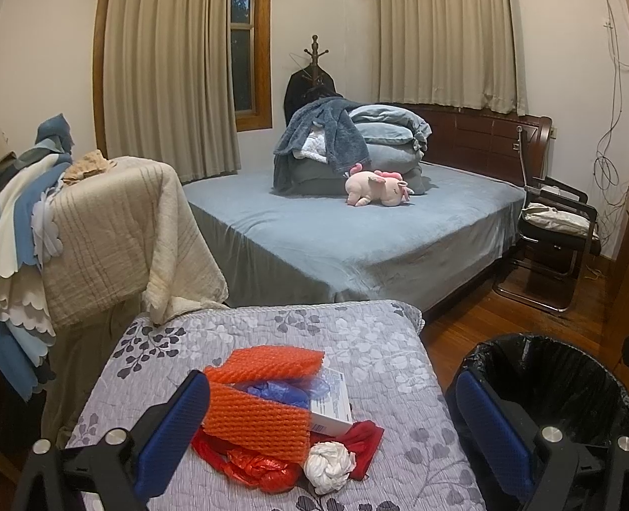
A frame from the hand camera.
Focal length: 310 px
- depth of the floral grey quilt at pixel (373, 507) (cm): 24.4
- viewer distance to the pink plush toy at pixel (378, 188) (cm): 134.2
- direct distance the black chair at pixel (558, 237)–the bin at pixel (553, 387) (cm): 110.0
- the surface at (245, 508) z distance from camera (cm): 24.8
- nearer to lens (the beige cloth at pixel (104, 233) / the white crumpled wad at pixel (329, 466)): white crumpled wad
